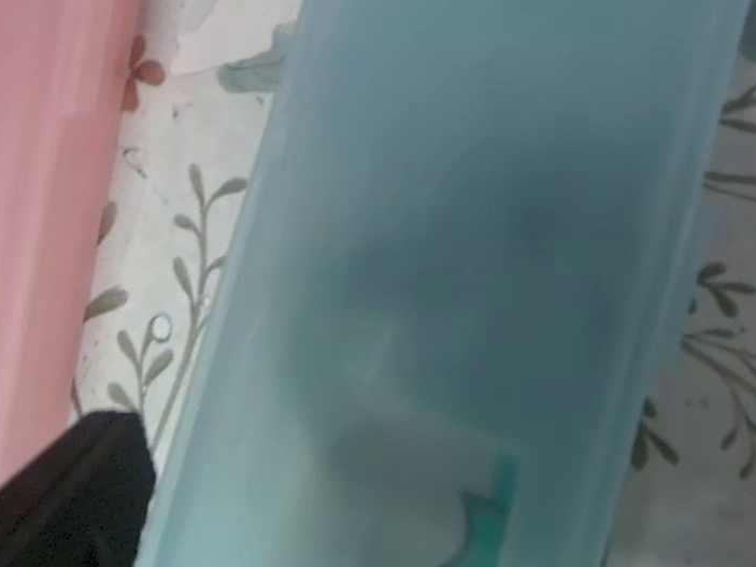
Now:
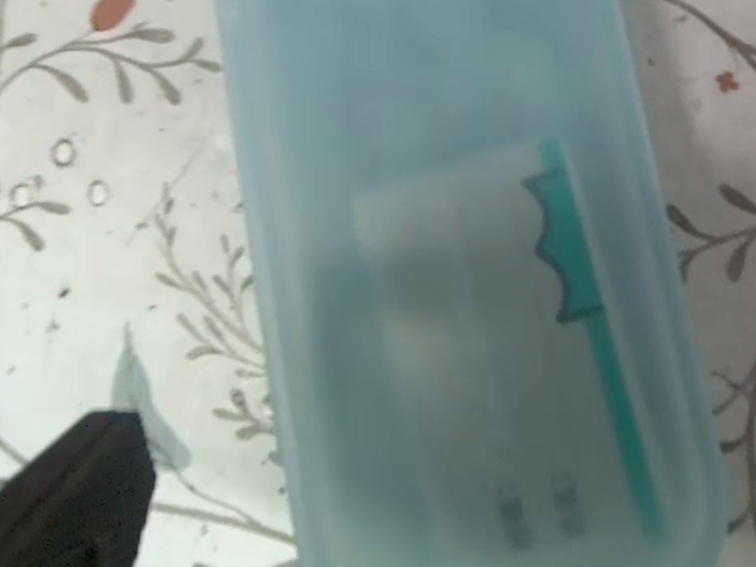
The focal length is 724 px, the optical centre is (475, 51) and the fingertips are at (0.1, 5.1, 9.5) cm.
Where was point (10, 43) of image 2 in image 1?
[215, 263]
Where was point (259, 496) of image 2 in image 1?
out of view
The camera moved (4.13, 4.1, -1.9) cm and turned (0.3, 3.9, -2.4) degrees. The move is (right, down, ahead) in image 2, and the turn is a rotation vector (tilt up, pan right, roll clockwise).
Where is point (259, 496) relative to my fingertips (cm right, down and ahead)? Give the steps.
In image 1: out of view, so can't triangulate
Depth ~ 14.4 cm
Right of the camera ~ -4.3 cm
Down from the camera ~ 8.3 cm
From the fingertips = (right, down, depth) - fingertips = (-4.3, 8.3, 14.4) - (0.1, 5.1, 9.5) = (-4.4, 3.2, 4.9) cm
Between the fingers? no
